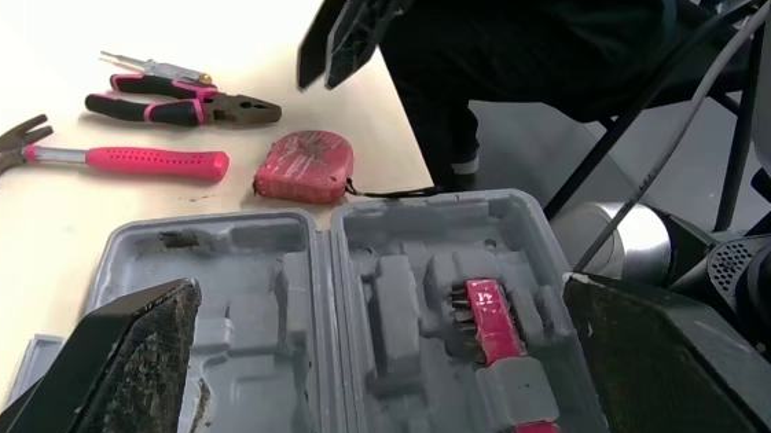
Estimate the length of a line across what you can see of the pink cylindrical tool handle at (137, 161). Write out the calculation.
Actual size ≈ 9.9 cm
Endpoints: (85, 159), (227, 166)
Apparent size = √((227 − 85)² + (166 − 159)²) = 142 px
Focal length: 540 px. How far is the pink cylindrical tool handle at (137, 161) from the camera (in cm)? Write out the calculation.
Distance = focal length × actual size / apparent size = 540 × 9.9 / 142 = 37.6 cm
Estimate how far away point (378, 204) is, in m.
0.30
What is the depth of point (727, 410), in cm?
6.1
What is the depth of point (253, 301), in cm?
26.6
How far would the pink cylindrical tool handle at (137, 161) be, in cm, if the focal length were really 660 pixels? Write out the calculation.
Distance = focal length × actual size / apparent size = 660 × 9.9 / 142 = 46.0 cm
